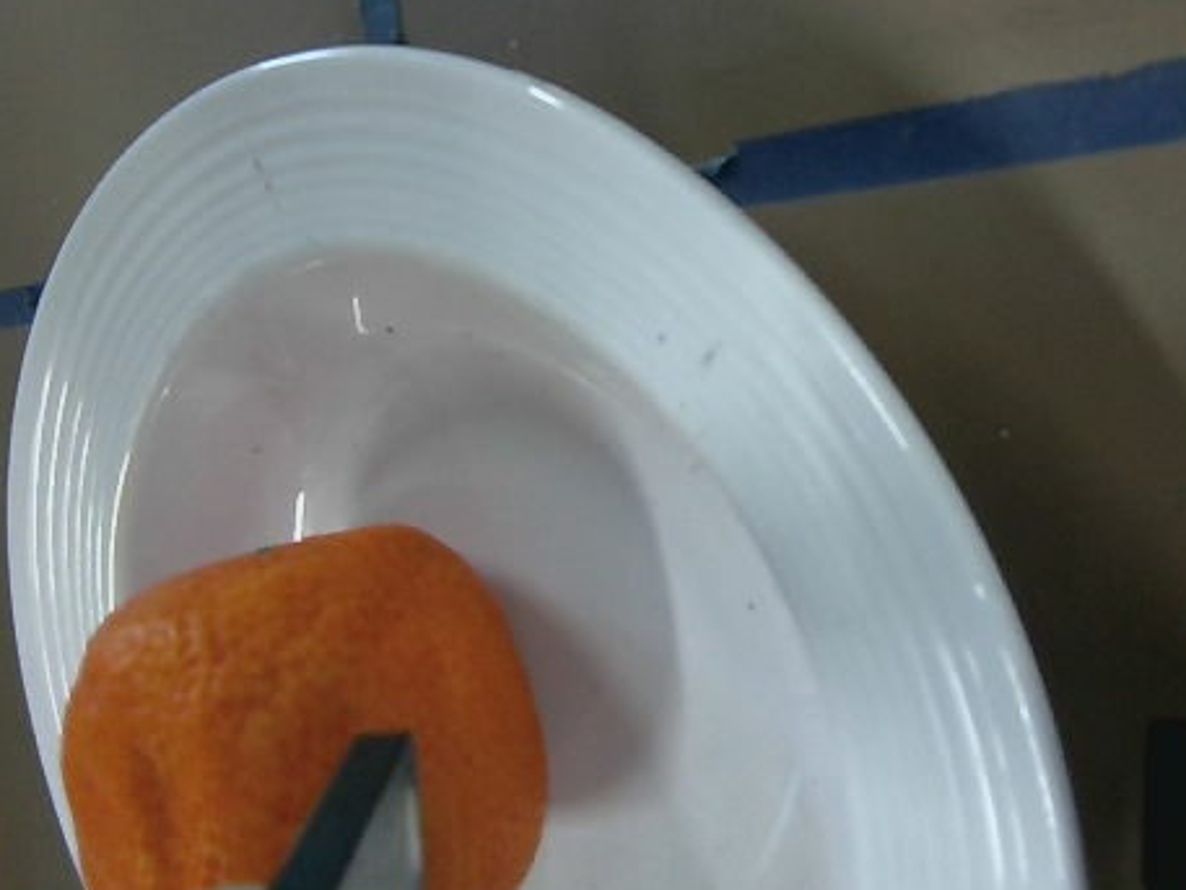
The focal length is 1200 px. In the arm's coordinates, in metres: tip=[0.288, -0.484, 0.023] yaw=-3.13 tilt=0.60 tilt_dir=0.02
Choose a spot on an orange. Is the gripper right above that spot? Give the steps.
Orange: pixel (227, 683)
Spot straight below the gripper: (818, 729)
Gap right in the image ≈ -0.066 m
Gap up in the image ≈ 0.009 m
Image right, in the arm's axes = (cos(yaw), sin(yaw)) = (cos(-3.13), sin(-3.13)) = (-1.000, -0.012)
Image up, in the arm's axes = (-sin(yaw), cos(yaw)) = (0.012, -1.000)
Move = gap right · image right + gap up · image up = -0.066 · (-1.000, -0.012) + 0.009 · (0.012, -1.000) = (0.066, -0.008) m
Goal = tip + move = (0.288, -0.484) + (0.066, -0.008) = (0.354, -0.492) m
Distance to move = √(0.066² + (-0.008)²) = 0.066 m
Lined up (within 0.02 m)? 0.066 ≥ 0.02, so no
